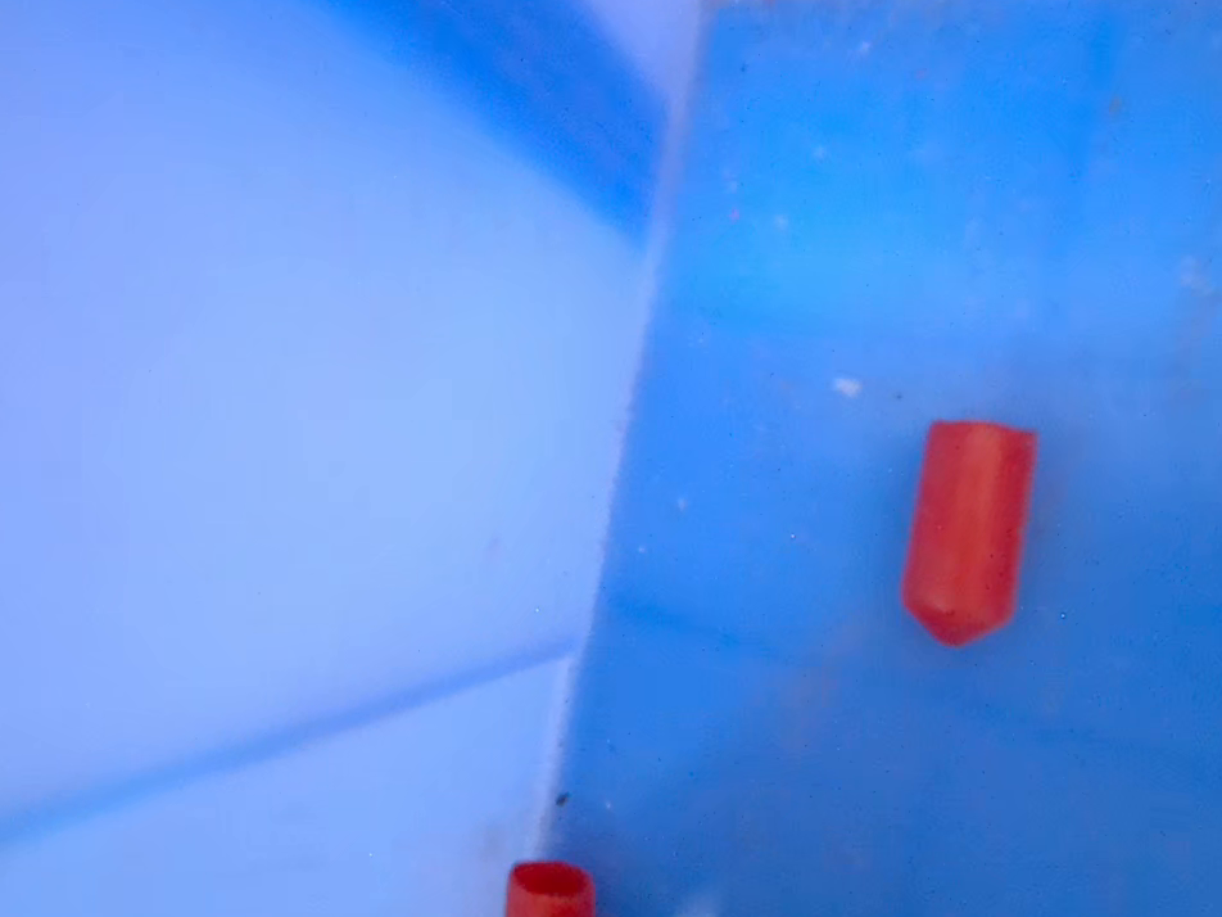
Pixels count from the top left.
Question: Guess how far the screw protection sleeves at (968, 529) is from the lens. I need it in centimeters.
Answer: 8.5 centimeters

